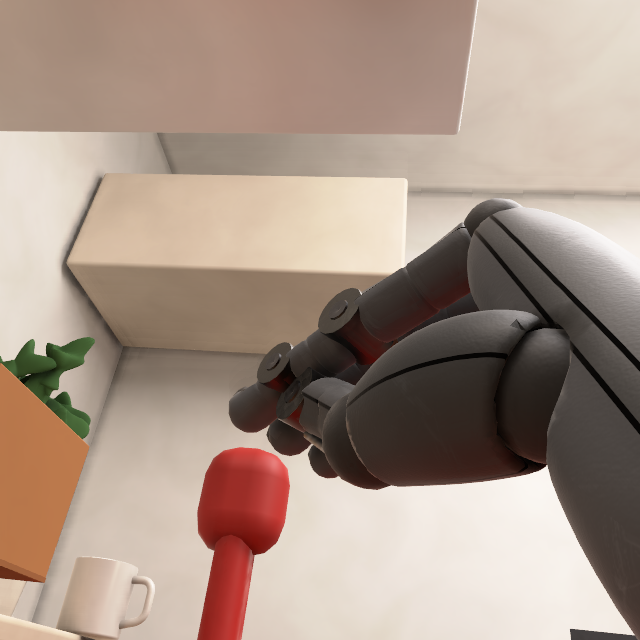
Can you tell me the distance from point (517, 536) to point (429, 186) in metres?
1.714

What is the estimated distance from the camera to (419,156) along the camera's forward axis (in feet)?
9.345

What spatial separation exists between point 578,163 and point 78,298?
2294 mm

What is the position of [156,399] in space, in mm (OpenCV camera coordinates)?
(-686, 334, 2485)

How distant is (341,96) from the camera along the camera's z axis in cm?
91.2

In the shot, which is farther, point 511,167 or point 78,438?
point 511,167

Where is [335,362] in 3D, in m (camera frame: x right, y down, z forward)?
(0.004, 0.010, 0.136)

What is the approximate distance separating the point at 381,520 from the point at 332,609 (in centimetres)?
34.2

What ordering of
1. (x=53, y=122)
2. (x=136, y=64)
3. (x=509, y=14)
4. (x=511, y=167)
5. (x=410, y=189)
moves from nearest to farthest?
(x=136, y=64), (x=53, y=122), (x=509, y=14), (x=511, y=167), (x=410, y=189)

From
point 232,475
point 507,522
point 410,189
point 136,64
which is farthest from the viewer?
point 410,189

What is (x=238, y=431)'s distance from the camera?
2376 millimetres

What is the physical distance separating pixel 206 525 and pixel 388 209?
1660 mm

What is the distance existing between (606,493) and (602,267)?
3.5cm

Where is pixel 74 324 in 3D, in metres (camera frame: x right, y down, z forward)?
(-0.925, 0.017, 2.230)

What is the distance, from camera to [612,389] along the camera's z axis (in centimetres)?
6.8

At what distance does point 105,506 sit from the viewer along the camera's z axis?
88.47 inches

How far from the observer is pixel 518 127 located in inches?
104.44

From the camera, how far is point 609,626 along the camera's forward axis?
1903 millimetres

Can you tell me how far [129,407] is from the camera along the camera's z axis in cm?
247.4

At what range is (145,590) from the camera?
207.0 cm

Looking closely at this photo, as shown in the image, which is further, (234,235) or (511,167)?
(511,167)

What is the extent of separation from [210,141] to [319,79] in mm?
2150

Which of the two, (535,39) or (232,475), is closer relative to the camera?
(232,475)
